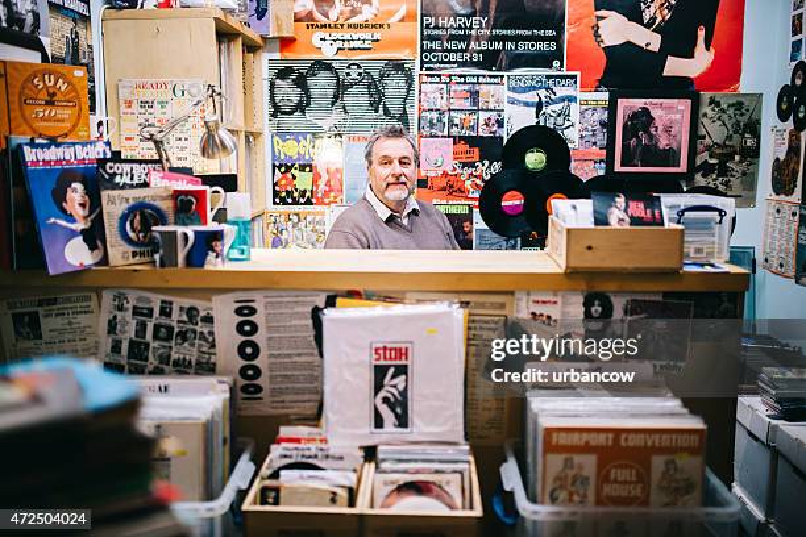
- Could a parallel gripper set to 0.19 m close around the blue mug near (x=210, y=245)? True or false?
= true
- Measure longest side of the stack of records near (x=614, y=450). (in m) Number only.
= 0.37
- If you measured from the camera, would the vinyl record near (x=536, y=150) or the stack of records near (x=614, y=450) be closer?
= stack of records
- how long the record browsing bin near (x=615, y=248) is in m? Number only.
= 0.30
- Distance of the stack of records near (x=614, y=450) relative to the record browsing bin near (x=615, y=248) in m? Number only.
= 0.46
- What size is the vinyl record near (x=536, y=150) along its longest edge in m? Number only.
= 0.28
